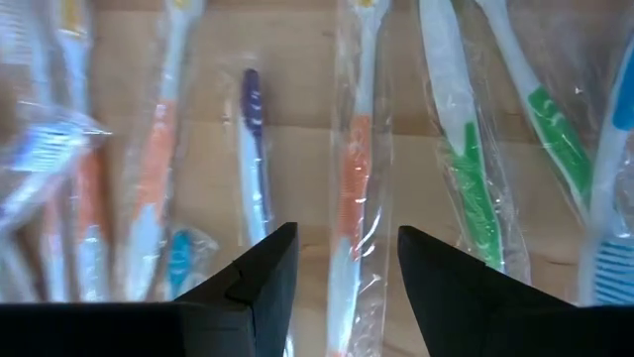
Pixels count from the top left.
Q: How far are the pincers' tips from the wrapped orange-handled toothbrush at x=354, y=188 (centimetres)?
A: 2.9 cm.
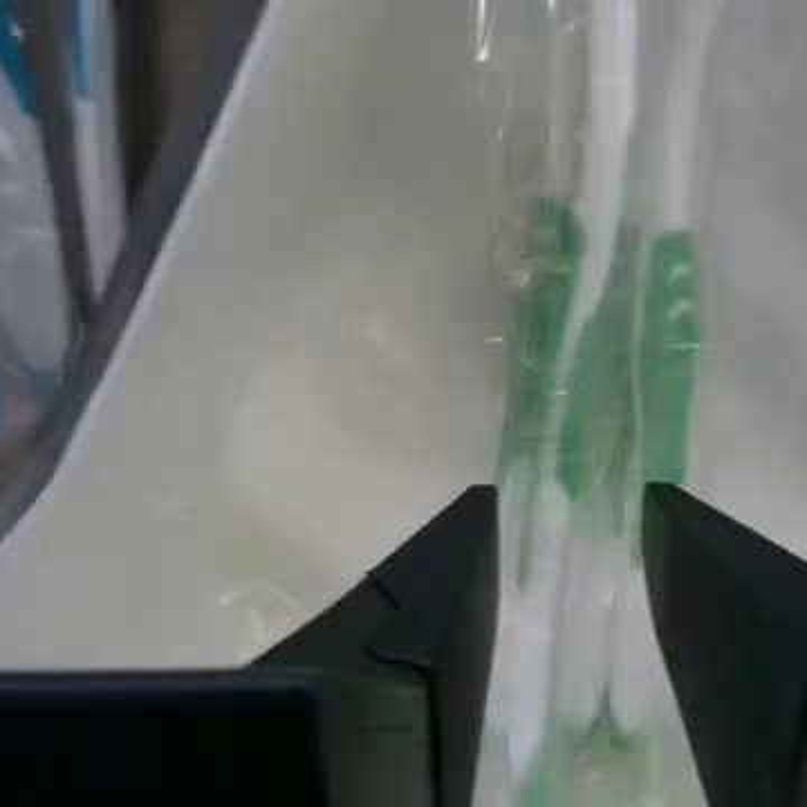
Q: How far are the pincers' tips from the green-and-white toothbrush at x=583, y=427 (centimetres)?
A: 3.8 cm.
